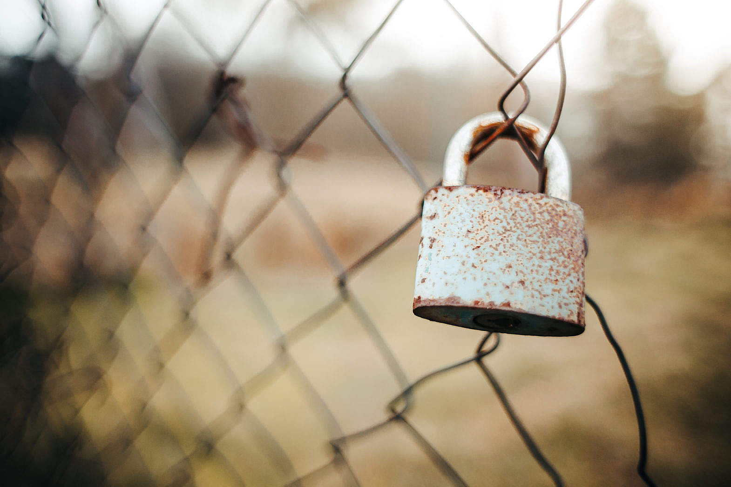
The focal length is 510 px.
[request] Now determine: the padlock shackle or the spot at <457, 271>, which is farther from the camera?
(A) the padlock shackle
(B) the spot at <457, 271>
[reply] (A) the padlock shackle
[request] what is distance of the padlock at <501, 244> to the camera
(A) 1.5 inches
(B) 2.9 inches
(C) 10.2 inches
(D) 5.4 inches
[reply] (D) 5.4 inches
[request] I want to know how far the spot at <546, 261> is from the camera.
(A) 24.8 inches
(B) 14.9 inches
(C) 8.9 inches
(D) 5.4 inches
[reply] (D) 5.4 inches
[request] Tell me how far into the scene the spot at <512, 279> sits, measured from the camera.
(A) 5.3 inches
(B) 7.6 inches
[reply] (A) 5.3 inches
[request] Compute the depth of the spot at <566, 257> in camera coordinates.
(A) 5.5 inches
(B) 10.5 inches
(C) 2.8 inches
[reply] (A) 5.5 inches
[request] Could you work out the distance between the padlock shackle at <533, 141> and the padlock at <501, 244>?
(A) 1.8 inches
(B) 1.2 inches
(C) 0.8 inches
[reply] (A) 1.8 inches
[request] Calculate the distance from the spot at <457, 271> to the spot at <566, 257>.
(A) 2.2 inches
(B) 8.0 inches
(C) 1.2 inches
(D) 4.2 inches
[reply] (C) 1.2 inches
